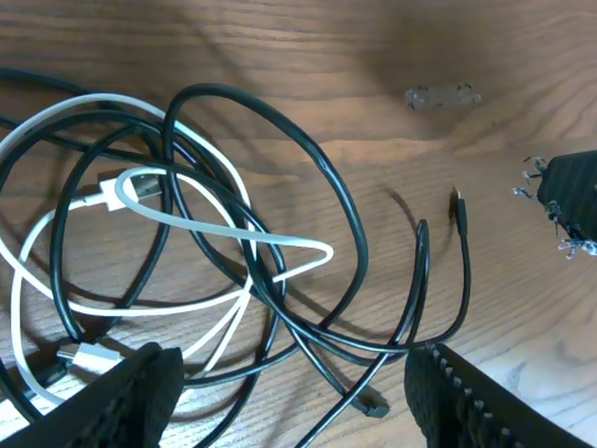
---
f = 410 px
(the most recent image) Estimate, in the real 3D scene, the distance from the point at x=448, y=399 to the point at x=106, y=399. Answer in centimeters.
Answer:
6.6
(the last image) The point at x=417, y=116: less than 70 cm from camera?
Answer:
Yes
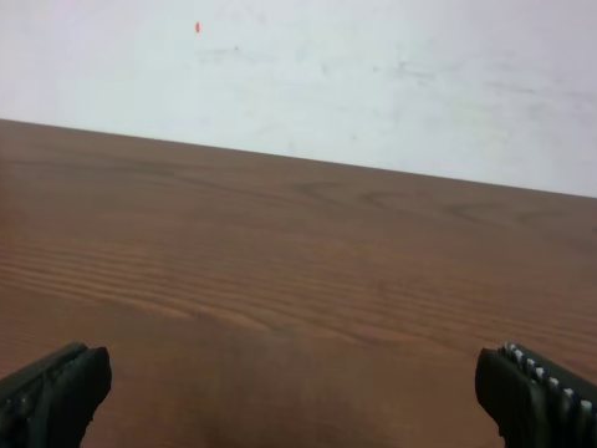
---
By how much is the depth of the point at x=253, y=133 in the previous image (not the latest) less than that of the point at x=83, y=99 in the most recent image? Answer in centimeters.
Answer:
37.9
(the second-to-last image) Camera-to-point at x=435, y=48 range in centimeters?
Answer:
30.0
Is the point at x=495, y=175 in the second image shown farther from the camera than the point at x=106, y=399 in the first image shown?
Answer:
Yes
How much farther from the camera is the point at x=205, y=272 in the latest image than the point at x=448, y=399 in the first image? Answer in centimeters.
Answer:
28.8
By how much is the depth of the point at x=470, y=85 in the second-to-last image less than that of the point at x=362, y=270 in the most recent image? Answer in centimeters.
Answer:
8.1
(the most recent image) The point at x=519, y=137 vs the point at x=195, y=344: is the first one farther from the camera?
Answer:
Yes
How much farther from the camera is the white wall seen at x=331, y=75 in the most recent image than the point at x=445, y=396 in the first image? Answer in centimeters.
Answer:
47.0
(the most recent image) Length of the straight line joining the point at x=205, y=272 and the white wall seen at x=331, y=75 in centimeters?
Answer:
33.6
